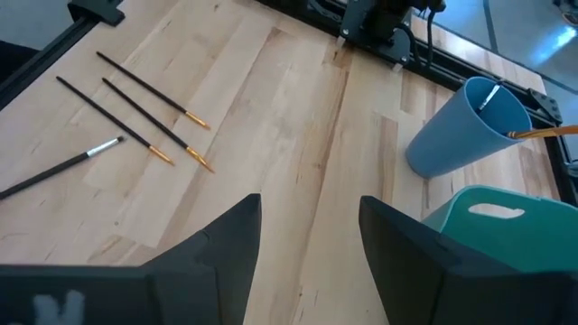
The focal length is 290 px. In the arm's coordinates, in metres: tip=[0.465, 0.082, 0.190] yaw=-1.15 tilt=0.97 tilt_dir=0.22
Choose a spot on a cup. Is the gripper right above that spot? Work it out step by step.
Cup: at (461, 135)
Going straight down, the gripper lands at: (237, 297)
Offset right in the picture ≈ 0.214 m
Offset up in the picture ≈ 0.157 m
Picture right, in the arm's axes = (cos(yaw), sin(yaw)) = (cos(-1.15), sin(-1.15)) = (0.408, -0.913)
Picture up, in the arm's axes = (-sin(yaw), cos(yaw)) = (0.913, 0.408)
Move = offset right * picture right + offset up * picture up = 0.214 * (0.408, -0.913) + 0.157 * (0.913, 0.408) = (0.231, -0.131) m
Target = tip + move = (0.465, 0.082) + (0.231, -0.131) = (0.696, -0.049) m
Length of the move = sqrt(0.231^2 + (-0.131)^2) = 0.266 m
Lined up (within 0.02 m)? 0.266 >= 0.02, so no
